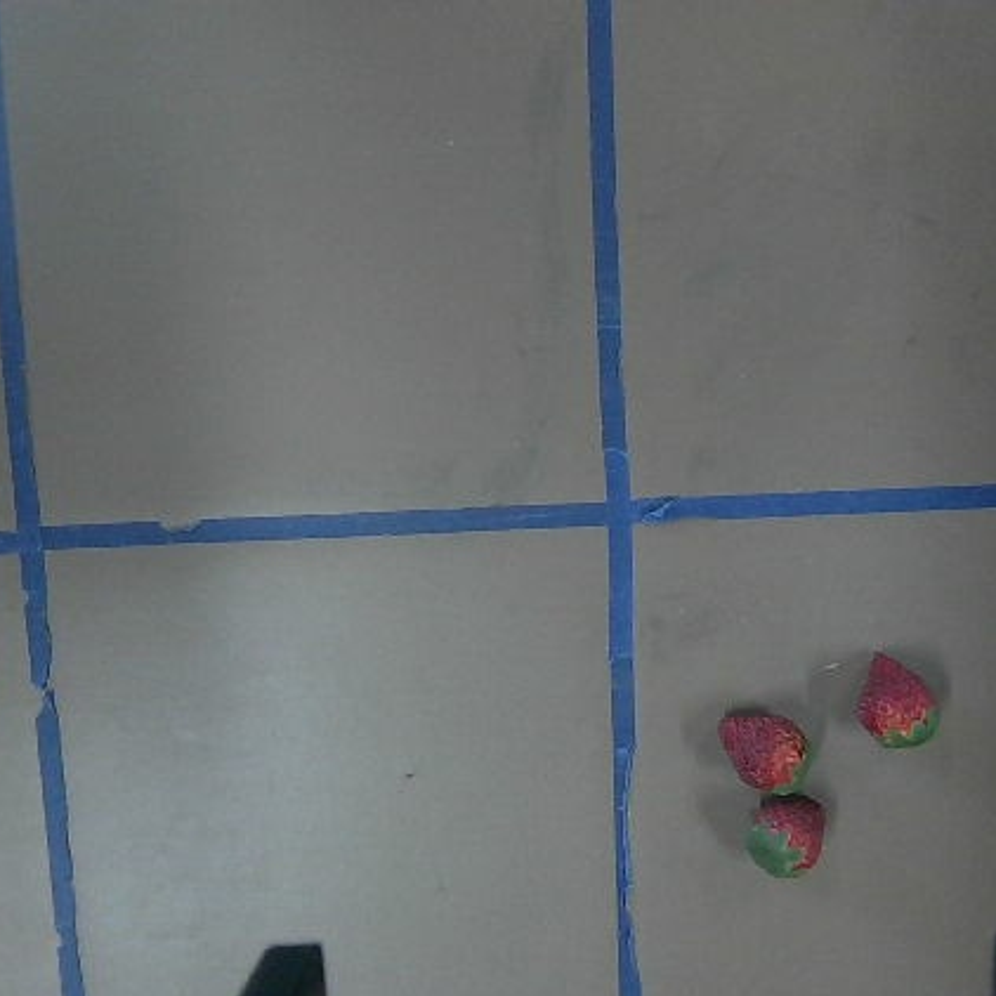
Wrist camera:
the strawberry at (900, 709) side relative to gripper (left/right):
right
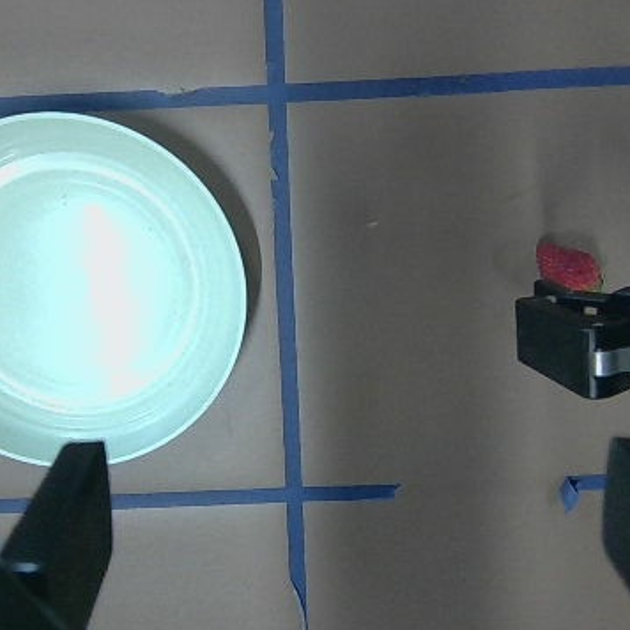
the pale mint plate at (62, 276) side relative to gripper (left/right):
left
